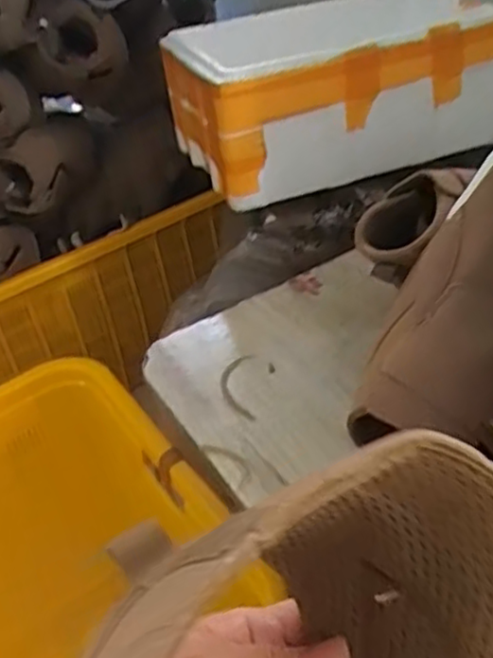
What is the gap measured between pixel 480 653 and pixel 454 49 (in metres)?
0.768

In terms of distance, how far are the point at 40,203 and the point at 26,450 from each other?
41.6 cm

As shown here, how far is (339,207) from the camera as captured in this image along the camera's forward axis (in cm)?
90.6

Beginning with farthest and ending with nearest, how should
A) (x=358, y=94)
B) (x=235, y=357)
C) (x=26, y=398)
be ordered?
(x=26, y=398), (x=358, y=94), (x=235, y=357)

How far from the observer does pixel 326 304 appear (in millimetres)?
717

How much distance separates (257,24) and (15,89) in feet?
1.210

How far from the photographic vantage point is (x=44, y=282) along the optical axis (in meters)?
1.175

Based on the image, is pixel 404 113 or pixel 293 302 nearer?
pixel 293 302

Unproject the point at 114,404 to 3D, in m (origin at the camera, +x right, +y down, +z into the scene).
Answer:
(-0.189, 0.108, 0.983)

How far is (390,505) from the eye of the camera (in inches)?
9.38

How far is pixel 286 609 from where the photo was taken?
0.286 metres

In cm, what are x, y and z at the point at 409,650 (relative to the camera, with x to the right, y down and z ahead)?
(5.6, 11.1, 23.8)

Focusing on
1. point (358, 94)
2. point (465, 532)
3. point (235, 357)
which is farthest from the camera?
point (358, 94)

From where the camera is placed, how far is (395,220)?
63.6 cm

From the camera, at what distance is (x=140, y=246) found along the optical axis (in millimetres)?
1272

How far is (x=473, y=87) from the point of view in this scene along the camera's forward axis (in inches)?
33.45

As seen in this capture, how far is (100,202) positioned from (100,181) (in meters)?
0.066

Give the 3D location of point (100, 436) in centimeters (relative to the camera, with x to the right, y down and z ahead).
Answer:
(-20.9, 15.4, 98.2)

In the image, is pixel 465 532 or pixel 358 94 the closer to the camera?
pixel 465 532

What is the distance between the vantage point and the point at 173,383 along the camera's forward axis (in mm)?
652

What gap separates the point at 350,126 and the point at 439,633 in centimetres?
68.7

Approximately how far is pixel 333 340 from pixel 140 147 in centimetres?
63.3

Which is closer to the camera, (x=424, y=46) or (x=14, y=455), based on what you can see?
(x=424, y=46)
